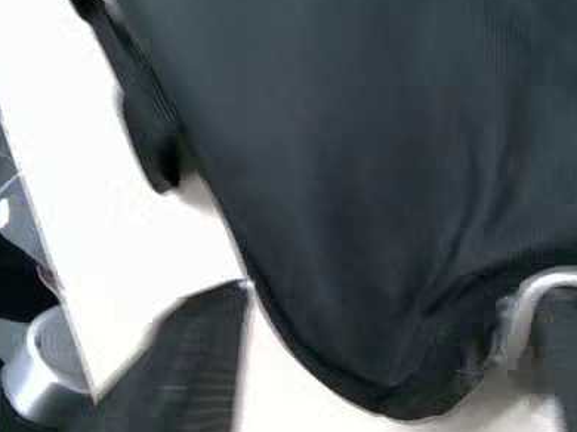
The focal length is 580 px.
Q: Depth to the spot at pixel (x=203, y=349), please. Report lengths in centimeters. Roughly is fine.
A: 8 centimeters
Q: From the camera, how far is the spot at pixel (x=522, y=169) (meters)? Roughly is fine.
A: 0.11 meters
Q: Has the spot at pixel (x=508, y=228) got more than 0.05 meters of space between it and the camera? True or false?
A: true
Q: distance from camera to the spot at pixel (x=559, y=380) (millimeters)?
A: 85 millimeters
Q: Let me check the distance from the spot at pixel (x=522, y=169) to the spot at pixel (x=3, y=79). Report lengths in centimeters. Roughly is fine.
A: 31 centimeters
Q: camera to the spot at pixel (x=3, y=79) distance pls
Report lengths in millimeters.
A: 339 millimeters
